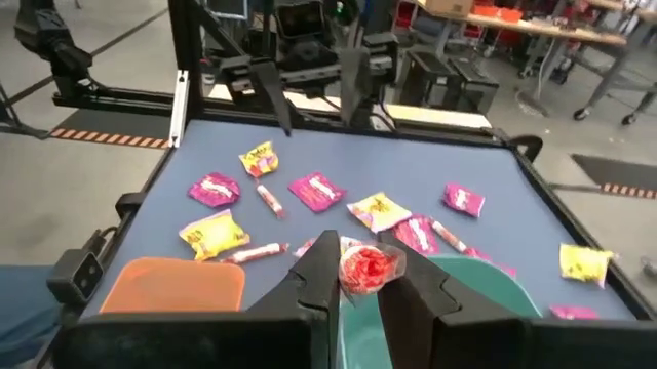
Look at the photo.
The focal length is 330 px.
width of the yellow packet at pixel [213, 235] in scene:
67mm
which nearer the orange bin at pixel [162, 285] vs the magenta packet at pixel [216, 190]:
the orange bin
